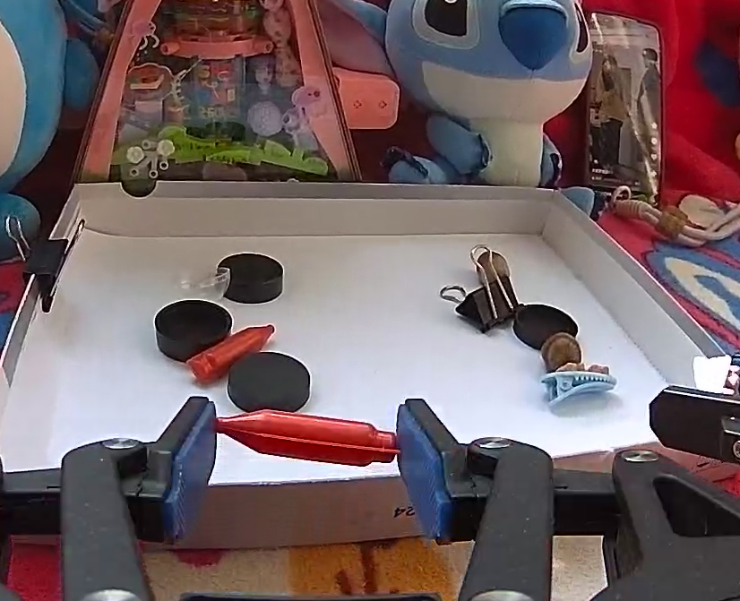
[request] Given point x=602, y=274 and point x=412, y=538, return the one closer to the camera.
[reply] point x=412, y=538
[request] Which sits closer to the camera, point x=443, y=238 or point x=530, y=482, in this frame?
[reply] point x=530, y=482
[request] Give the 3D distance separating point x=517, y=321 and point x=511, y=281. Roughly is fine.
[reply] 5 cm
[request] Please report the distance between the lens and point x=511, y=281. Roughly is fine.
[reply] 38 cm
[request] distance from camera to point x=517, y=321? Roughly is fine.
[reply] 34 cm
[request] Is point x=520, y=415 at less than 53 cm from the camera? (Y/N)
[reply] Y
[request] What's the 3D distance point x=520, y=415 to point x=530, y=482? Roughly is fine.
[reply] 20 cm
